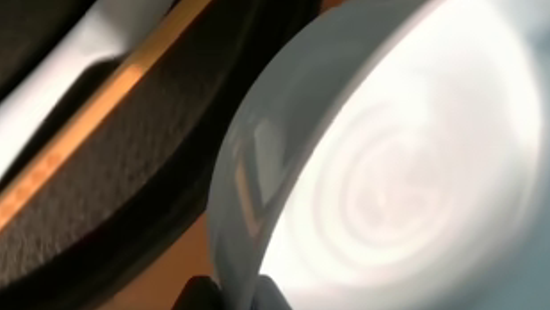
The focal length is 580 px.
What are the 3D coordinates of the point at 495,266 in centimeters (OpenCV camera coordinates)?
(5.6, 2.8, 15.5)

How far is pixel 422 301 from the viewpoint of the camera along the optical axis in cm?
15.1

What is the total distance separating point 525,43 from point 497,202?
42 millimetres

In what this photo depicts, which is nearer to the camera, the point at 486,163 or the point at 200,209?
the point at 486,163

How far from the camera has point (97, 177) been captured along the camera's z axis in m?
0.20

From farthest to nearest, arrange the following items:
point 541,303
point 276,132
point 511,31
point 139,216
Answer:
point 139,216, point 541,303, point 511,31, point 276,132

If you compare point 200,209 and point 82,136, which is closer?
point 82,136

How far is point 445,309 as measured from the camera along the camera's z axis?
152 millimetres

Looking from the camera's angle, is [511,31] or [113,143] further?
[113,143]

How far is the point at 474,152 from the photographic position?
0.468 feet

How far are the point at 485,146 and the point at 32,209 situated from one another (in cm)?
14.3

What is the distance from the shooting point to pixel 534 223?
0.15 metres

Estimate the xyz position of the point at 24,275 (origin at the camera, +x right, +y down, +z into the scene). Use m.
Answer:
(-0.086, 0.041, 0.196)

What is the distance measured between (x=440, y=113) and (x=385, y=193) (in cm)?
2.2

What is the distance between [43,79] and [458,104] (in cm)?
12.4

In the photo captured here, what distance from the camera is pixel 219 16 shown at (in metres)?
0.22

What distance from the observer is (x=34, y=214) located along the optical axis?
0.19 m

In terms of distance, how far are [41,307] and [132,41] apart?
9.5 centimetres

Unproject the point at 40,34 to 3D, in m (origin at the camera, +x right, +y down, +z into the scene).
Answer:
(-0.076, -0.039, 0.179)

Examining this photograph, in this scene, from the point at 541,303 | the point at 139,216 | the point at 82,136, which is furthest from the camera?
the point at 139,216

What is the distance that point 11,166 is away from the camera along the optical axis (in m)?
0.18

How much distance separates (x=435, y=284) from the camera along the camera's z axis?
151 millimetres

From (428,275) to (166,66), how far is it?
11.6 cm
